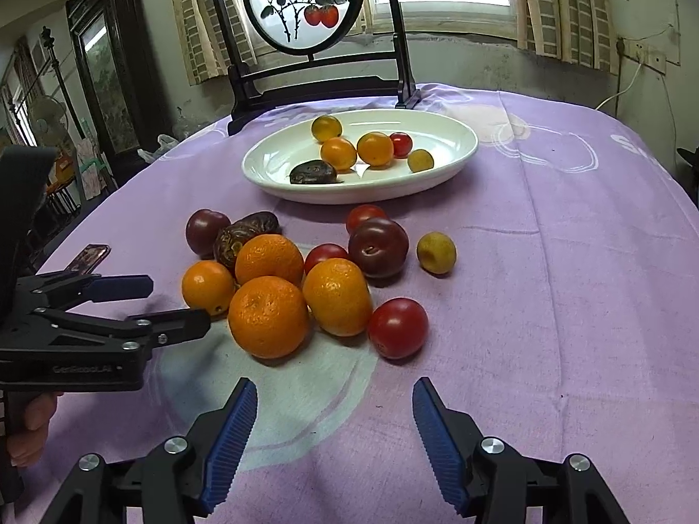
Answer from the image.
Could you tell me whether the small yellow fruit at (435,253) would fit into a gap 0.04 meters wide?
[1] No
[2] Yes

2

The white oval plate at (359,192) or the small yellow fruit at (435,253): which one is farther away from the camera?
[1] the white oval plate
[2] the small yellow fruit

1

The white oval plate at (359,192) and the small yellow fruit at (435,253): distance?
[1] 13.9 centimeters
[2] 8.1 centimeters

2

